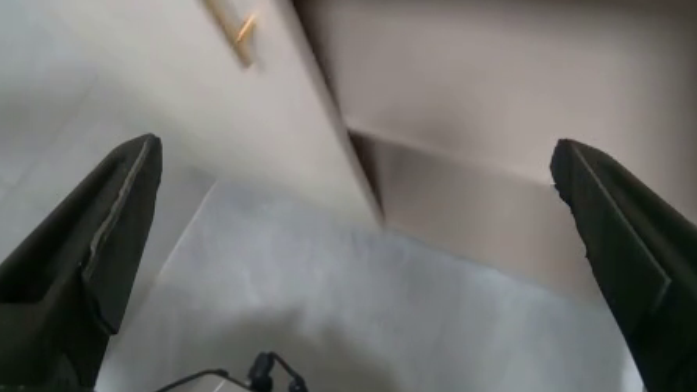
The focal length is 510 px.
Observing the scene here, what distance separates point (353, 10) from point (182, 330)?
0.679 metres

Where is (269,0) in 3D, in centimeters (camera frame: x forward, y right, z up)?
(39.6, -6.3, 15.5)

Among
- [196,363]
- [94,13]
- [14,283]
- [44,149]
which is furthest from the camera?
[196,363]

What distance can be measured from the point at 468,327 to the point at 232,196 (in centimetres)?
53.4

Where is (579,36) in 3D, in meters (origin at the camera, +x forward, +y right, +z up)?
(0.581, 0.260, 0.180)

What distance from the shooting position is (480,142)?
549mm

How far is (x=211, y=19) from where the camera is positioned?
412 mm

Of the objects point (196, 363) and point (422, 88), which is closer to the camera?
point (422, 88)

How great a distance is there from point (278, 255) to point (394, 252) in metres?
0.224

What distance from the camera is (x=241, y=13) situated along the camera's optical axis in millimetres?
422

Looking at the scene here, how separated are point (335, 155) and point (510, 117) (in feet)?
0.691

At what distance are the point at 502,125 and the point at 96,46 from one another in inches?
19.93

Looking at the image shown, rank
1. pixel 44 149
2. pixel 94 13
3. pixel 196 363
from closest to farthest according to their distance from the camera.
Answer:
pixel 94 13, pixel 44 149, pixel 196 363

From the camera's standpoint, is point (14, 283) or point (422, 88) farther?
point (422, 88)

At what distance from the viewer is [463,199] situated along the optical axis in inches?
32.21

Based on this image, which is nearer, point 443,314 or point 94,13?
point 94,13

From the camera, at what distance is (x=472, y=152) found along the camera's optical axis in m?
0.546

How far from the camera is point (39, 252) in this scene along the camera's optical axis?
0.082m

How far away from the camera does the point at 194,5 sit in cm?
44.4

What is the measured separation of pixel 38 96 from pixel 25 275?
0.743 m

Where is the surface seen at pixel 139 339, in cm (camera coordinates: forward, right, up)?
(99.8, -40.6, -27.9)

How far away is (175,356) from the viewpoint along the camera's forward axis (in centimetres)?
96.7

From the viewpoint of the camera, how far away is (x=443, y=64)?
60.3 centimetres
